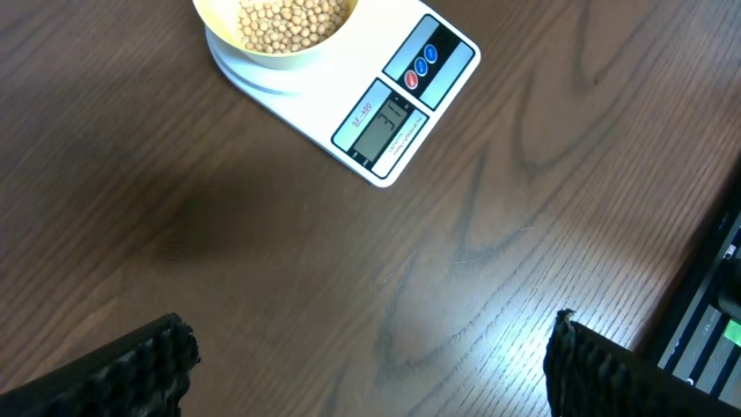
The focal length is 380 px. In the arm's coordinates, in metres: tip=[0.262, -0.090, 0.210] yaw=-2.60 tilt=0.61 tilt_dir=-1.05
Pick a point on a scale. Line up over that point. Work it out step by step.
Scale: at (446, 52)
Spot straight below the gripper: (367, 289)
Offset right in the picture ~ 0.065 m
Offset up in the picture ~ 0.200 m
Picture right, in the arm's axes = (cos(yaw), sin(yaw)) = (cos(-2.60), sin(-2.60)) = (-0.857, -0.516)
Picture up, in the arm's axes = (-sin(yaw), cos(yaw)) = (0.516, -0.857)
Move = offset right * picture right + offset up * picture up = 0.065 * (-0.857, -0.516) + 0.200 * (0.516, -0.857) = (0.047, -0.205) m
Goal = tip + move = (0.262, -0.090) + (0.047, -0.205) = (0.309, -0.295) m
Length of the move = sqrt(0.047**2 + (-0.205)**2) = 0.210 m
Lined up before the move (within 0.02 m)? 0.210 >= 0.02, so no
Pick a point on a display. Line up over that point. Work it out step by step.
Display: at (382, 125)
Spot straight below the gripper: (367, 289)
Offset right in the picture ~ 0.010 m
Offset up in the picture ~ 0.134 m
Picture right, in the arm's axes = (cos(yaw), sin(yaw)) = (cos(-2.60), sin(-2.60)) = (-0.857, -0.516)
Picture up, in the arm's axes = (-sin(yaw), cos(yaw)) = (0.516, -0.857)
Move = offset right * picture right + offset up * picture up = 0.010 * (-0.857, -0.516) + 0.134 * (0.516, -0.857) = (0.061, -0.120) m
Goal = tip + move = (0.262, -0.090) + (0.061, -0.120) = (0.323, -0.210) m
Length of the move = sqrt(0.061**2 + (-0.120)**2) = 0.135 m
Lined up before the move (within 0.02 m)? 0.135 >= 0.02, so no
